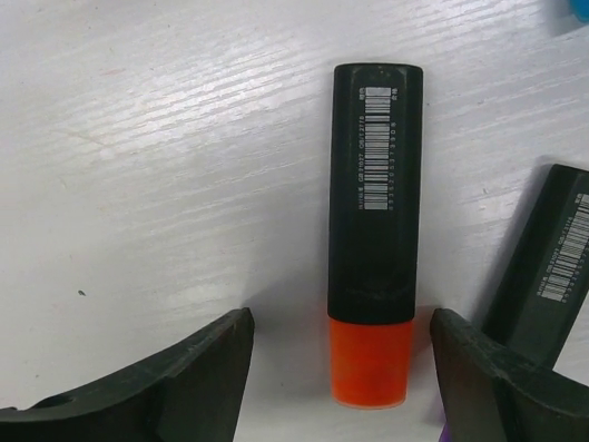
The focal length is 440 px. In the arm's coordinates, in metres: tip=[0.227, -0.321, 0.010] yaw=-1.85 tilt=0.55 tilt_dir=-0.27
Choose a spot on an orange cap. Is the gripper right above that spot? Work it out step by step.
Orange cap: pixel (370, 353)
Going straight down, the gripper lands at: (342, 317)
Gap right in the picture ≈ 0.009 m
Gap up in the picture ≈ -0.006 m
Picture right, in the arm's axes = (cos(yaw), sin(yaw)) = (cos(-1.85), sin(-1.85)) = (-0.276, -0.961)
Picture up, in the arm's axes = (-sin(yaw), cos(yaw)) = (0.961, -0.276)
Move = gap right × picture right + gap up × picture up = 0.009 × (-0.276, -0.961) + (-0.006) × (0.961, -0.276) = (-0.008, -0.007) m
Goal = tip + move = (0.227, -0.321) + (-0.008, -0.007) = (0.219, -0.328) m
Length of the move = √((-0.008)² + (-0.007)²) = 0.011 m
Lined up (within 0.02 m)? 0.011 < 0.02, so yes
